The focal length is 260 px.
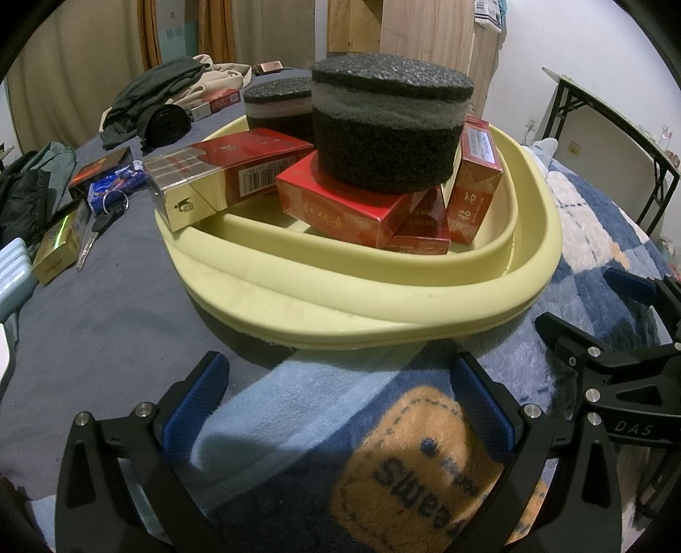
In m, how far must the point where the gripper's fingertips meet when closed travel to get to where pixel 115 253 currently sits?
0.184

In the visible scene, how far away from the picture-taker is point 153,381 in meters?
0.105

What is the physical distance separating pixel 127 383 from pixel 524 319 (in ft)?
0.753

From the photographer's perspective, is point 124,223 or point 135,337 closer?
point 135,337

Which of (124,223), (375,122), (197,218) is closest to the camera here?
(375,122)

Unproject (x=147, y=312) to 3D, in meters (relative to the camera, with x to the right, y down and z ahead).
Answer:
(-0.114, 0.018, 0.126)

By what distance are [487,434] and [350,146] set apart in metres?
0.118

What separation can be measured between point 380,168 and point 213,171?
6.6cm

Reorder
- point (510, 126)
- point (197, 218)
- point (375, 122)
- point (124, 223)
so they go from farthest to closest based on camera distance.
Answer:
point (510, 126)
point (124, 223)
point (197, 218)
point (375, 122)

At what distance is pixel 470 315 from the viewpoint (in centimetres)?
7.5

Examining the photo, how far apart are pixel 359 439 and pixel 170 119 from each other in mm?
392

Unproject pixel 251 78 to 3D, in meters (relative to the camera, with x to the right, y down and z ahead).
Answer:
(-0.177, -0.421, 0.396)

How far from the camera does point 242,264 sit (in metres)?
0.083

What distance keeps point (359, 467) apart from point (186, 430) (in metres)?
0.066

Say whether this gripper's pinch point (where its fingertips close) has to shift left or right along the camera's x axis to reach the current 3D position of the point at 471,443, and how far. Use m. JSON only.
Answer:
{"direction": "right", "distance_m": 0.058}

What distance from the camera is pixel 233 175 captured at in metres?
0.098

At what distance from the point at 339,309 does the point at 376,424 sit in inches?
2.11

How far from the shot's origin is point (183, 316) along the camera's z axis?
5.01 inches

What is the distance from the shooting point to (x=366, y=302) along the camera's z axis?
0.249 feet

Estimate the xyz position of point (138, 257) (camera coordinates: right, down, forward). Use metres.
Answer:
(-0.144, -0.018, 0.149)

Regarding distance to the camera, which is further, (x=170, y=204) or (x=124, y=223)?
(x=124, y=223)

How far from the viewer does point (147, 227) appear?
0.166 meters

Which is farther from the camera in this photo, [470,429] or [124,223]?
[124,223]

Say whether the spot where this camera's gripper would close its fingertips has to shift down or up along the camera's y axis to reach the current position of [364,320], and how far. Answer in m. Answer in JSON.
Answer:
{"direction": "up", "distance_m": 0.023}

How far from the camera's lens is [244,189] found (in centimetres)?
10.5

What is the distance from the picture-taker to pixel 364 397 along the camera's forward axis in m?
0.089

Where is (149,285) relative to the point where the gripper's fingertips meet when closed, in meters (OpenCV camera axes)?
(-0.121, -0.033, 0.006)
